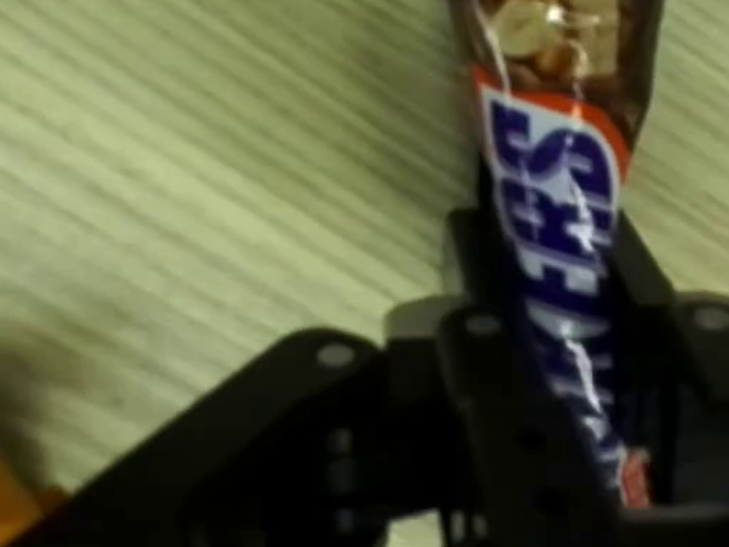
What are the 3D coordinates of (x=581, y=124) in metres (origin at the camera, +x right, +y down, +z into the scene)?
(0.028, -0.019, 0.134)

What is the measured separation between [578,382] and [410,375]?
1.9 cm

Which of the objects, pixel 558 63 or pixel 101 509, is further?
pixel 558 63

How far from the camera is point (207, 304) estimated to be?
17.9 cm

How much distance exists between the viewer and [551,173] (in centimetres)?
13.7

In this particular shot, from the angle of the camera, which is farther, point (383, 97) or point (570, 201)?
point (383, 97)

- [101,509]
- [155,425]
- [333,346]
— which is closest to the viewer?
[101,509]

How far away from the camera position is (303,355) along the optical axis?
123 mm

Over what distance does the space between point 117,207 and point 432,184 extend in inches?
2.06

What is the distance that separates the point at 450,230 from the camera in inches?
6.59

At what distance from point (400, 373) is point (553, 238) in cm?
3.1

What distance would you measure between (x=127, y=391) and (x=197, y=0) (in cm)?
6.9

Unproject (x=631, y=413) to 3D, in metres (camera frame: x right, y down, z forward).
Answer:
(0.031, 0.016, 0.123)

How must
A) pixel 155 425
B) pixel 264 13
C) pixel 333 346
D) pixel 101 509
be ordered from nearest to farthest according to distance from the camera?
pixel 101 509 → pixel 333 346 → pixel 264 13 → pixel 155 425

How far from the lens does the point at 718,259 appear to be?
0.596 feet

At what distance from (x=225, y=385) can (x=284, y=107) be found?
6.4 centimetres

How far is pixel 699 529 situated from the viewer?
0.324 ft

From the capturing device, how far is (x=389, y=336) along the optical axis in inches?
5.15

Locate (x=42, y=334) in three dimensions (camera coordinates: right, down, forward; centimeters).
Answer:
(-5.5, 1.0, 17.9)

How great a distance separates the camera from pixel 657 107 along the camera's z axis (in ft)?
0.562

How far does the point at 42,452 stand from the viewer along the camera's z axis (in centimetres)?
18.8

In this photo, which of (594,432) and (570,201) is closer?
(594,432)

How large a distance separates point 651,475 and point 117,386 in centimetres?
9.3
